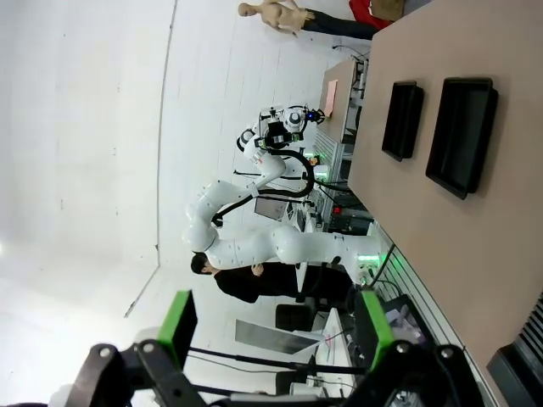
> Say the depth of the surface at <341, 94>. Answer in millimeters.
2043 mm.
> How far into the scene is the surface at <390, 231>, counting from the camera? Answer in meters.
0.718 m.
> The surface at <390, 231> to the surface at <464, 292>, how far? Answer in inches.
13.1 in.
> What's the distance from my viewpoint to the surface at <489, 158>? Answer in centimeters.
37.1 cm.
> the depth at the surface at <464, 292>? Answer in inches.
15.6 in.
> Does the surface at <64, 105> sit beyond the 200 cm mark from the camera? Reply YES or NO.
YES.
